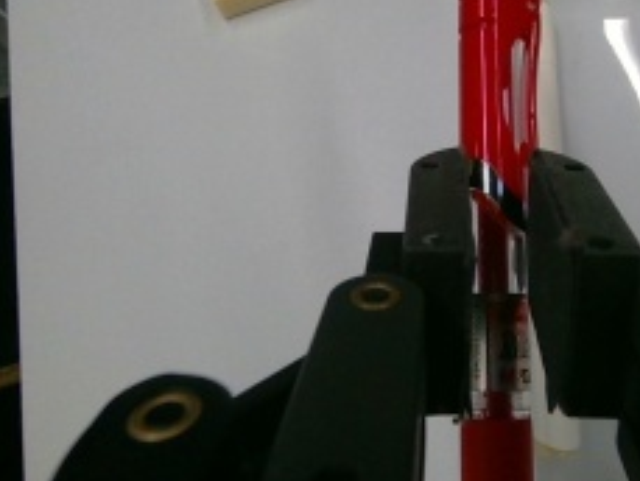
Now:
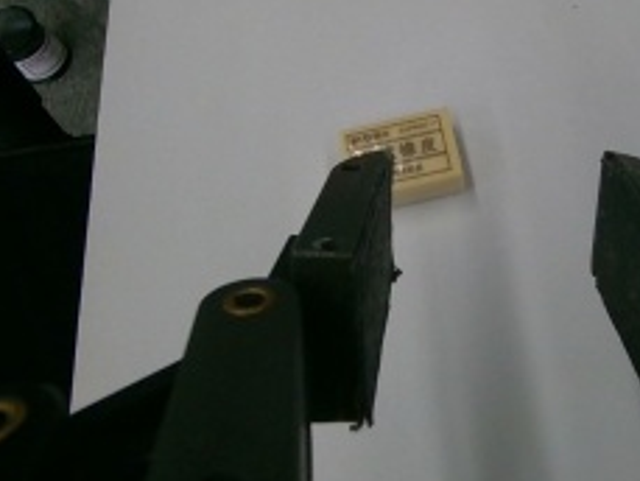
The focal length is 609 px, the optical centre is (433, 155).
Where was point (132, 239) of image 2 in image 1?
[47, 64]
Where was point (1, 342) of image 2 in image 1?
out of view
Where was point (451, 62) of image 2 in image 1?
out of view
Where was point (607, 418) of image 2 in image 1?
[415, 115]
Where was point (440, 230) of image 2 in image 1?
[287, 21]
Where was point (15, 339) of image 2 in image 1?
out of view
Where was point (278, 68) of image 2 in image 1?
out of view
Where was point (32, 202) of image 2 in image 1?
out of view
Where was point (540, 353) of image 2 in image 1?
[366, 85]
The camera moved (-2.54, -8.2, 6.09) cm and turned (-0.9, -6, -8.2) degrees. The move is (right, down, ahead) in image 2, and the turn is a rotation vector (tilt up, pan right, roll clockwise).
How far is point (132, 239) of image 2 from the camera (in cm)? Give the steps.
In image 1: (47, 64)
Lens distortion: small
Without the rotation = (47, 64) rotated by (0.9, 6, 8.2) degrees = (146, 13)
Shift in y = 13 − 239 = -226 px
Pixels from centre = 13 − 155 = -142 px
Depth = (focal length × move down − pixels from centre × move ahead) / shift = (609 × (-8.2) − (-142) × 6.09) / (-226) = (-4993.8 − (-864.78)) / (-226) = -4129.02 / (-226) = 18.3 cm
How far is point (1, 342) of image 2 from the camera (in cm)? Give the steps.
In image 1: out of view, so can't triangulate
Depth by eye ≈ 27.5 cm
